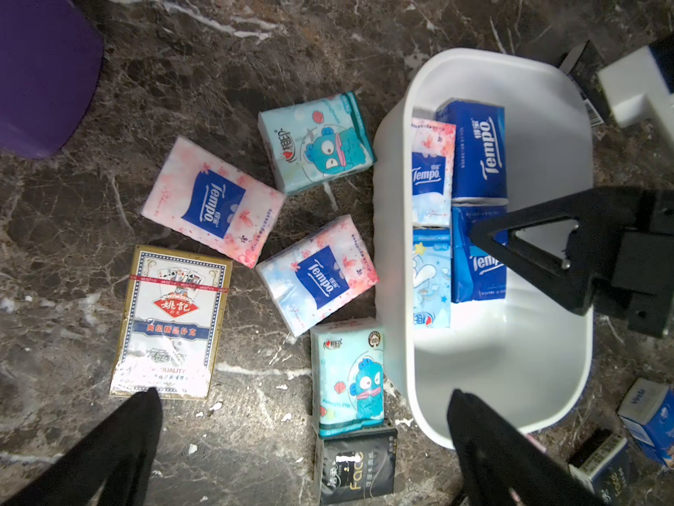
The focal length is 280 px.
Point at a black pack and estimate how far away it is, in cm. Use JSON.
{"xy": [355, 466], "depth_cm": 21.3}
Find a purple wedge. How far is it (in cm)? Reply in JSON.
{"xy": [1, 74], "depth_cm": 12.6}
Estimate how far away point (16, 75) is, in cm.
13.2
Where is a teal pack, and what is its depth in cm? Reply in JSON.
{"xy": [349, 377], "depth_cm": 20.1}
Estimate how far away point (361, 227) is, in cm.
23.5
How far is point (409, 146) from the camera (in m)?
0.17
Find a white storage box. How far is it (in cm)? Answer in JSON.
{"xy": [526, 372], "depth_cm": 23.9}
